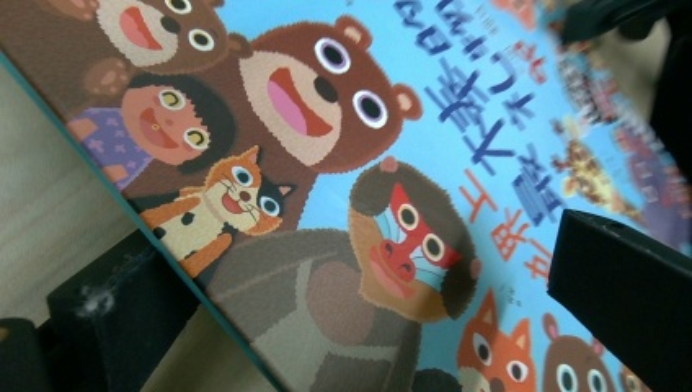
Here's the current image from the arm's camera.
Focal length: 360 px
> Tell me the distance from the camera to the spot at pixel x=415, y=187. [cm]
9.8 cm
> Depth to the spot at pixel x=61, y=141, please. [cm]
10.8 cm
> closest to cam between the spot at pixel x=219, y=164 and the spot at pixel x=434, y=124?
The spot at pixel x=219, y=164
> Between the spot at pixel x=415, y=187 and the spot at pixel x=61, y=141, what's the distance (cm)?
10.8 cm
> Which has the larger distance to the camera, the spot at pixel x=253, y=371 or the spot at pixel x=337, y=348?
The spot at pixel x=253, y=371
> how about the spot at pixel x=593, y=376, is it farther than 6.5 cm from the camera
Yes
